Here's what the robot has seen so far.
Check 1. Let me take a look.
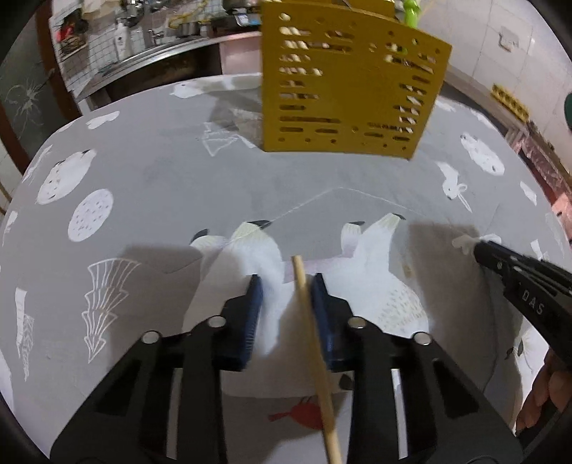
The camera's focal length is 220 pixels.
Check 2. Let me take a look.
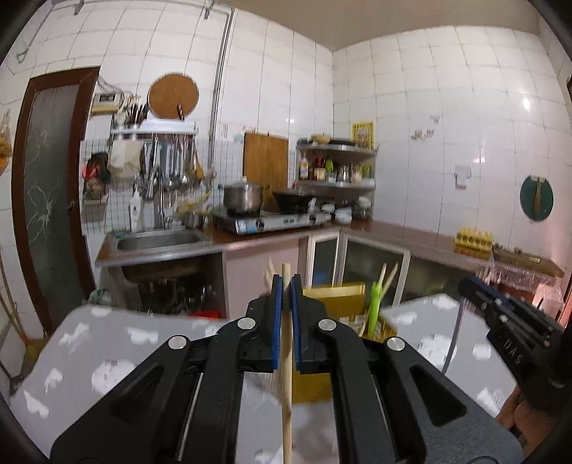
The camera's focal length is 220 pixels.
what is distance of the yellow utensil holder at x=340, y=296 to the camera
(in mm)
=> 306 millimeters
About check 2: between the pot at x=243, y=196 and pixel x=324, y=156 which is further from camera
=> pixel x=324, y=156
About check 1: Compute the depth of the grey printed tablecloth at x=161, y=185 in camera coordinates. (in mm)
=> 161 millimeters
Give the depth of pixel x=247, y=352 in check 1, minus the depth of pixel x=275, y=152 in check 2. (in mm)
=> -1703 millimeters
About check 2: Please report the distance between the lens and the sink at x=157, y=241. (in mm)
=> 1014 millimeters
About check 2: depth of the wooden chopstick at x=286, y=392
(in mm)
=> 95 millimeters
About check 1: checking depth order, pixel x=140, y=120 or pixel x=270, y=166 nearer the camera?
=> pixel x=270, y=166
